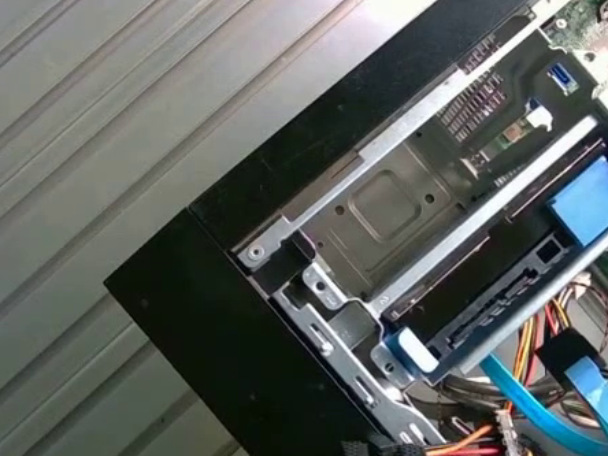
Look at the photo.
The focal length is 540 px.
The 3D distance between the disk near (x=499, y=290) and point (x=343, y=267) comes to 15.8 centimetres.
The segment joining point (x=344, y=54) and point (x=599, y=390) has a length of 26.9 centimetres.
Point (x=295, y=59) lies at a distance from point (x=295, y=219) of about 20.9 centimetres.
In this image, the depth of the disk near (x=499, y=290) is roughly 18.5 centimetres.
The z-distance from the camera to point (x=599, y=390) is 14.7 centimetres.
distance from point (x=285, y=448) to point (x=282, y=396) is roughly 1.6 centimetres
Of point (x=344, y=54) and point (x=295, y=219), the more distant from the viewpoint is point (x=344, y=54).
